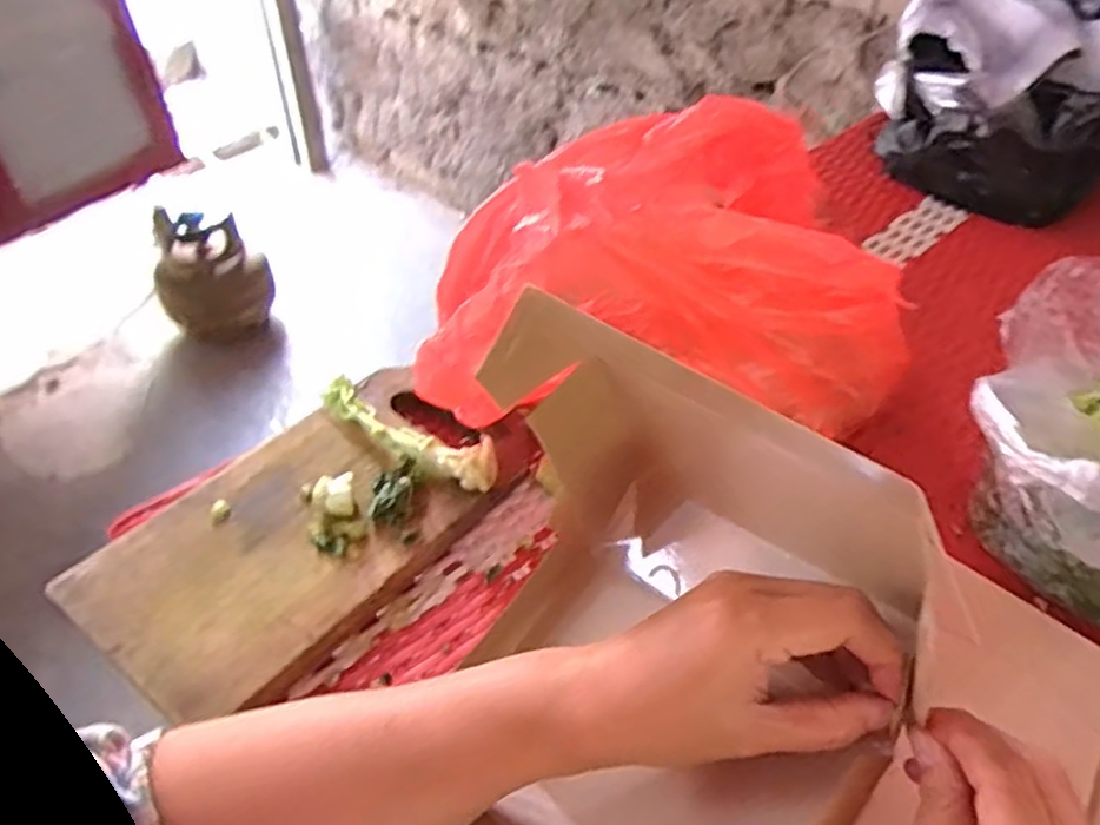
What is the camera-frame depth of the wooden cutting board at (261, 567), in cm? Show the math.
Opposite edges: (156, 708), (509, 481)
Real span parallel to the image plane ≈ 26.1 cm
Apparent span = √((509 - 156)² + (708 - 481)²) = 420 px
Focal length ≈ 800 px
Depth = focal length × real span / apparent span = 800 × 26.1 / 420 = 49.7 cm
